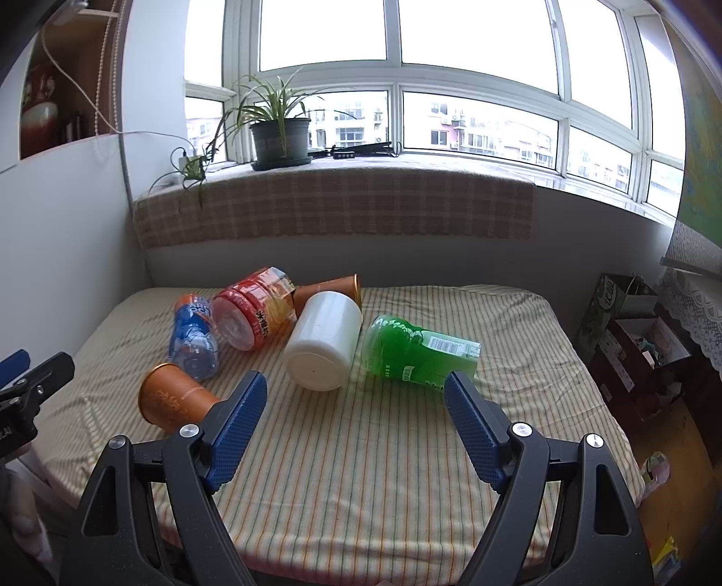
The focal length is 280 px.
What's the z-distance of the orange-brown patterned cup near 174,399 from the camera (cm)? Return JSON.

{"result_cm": 20.0}

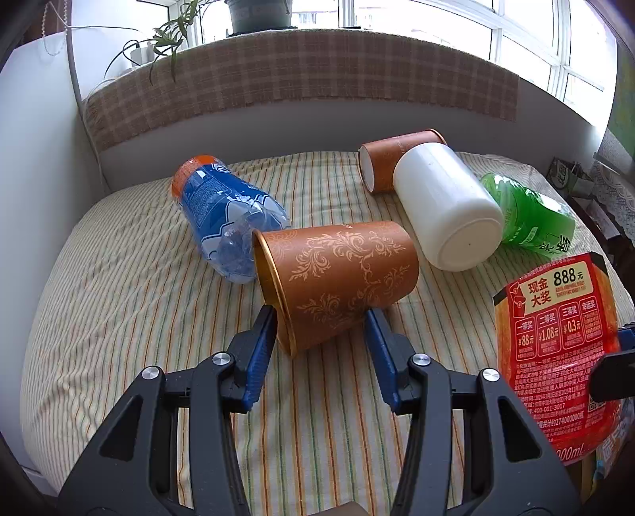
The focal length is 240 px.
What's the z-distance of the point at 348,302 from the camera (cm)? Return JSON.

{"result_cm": 10.9}

